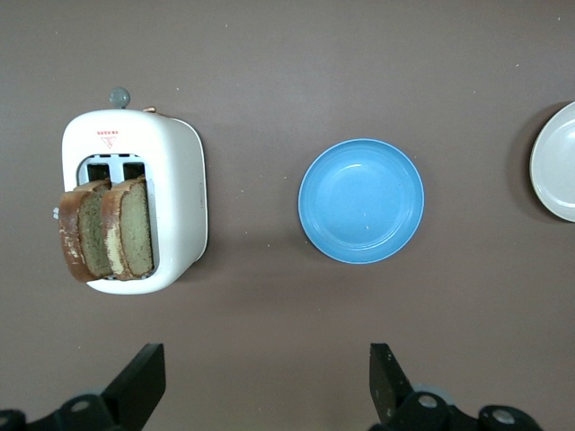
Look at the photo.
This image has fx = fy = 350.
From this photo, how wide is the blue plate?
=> 7.8 inches
